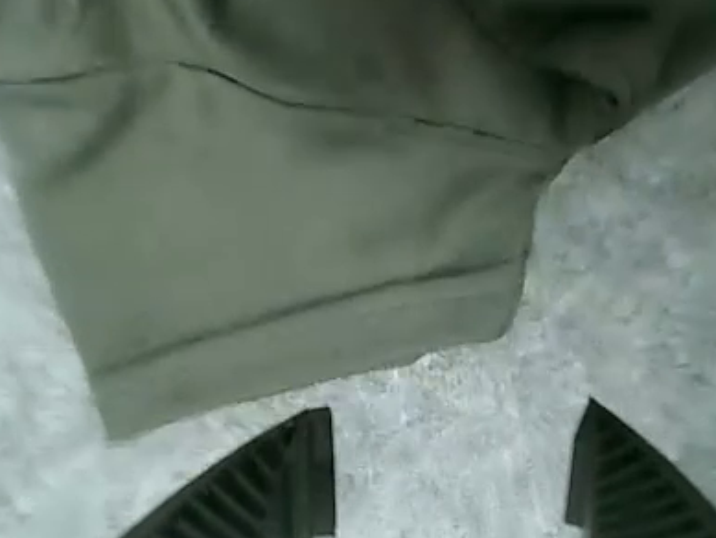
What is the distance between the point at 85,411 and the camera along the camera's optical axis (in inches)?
8.91

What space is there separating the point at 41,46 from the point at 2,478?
0.118m

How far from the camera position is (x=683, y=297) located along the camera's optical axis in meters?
0.205

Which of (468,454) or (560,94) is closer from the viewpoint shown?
(560,94)

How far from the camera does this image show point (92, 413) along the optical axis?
226mm

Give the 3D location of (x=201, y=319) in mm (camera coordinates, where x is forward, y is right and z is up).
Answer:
(212, -40, -13)

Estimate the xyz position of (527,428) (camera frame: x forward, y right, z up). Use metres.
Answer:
(0.216, 0.044, -0.042)

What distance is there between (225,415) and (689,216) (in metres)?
0.129

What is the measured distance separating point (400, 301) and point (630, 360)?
2.41 inches

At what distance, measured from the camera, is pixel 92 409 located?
0.741 ft

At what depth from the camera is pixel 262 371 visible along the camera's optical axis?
0.214 meters

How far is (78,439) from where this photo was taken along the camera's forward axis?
0.749 feet

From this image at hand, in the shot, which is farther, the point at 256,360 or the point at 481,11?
the point at 256,360

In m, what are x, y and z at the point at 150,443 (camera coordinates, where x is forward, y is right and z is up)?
(0.227, -0.056, -0.047)

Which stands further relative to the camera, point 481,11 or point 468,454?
point 468,454

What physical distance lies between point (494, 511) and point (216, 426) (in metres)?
0.078

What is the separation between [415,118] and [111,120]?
0.240 feet

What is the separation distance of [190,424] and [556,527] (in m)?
0.102

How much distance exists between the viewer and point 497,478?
219 millimetres

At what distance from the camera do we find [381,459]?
0.726 ft

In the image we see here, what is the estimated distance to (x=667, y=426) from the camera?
21.2cm
